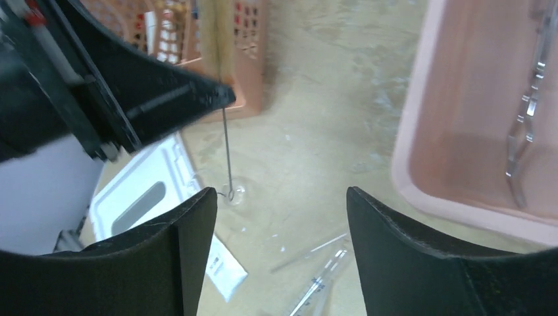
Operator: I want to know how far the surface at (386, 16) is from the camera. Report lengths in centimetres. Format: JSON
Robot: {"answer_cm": 37.1}
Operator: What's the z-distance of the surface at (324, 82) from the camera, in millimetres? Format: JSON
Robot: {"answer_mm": 400}
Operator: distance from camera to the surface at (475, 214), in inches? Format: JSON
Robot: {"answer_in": 6.8}
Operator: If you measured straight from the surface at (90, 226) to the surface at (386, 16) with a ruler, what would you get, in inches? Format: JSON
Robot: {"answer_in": 27.8}
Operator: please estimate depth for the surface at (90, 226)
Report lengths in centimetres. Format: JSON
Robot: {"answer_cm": 63.2}
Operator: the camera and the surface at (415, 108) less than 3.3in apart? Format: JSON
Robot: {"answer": false}
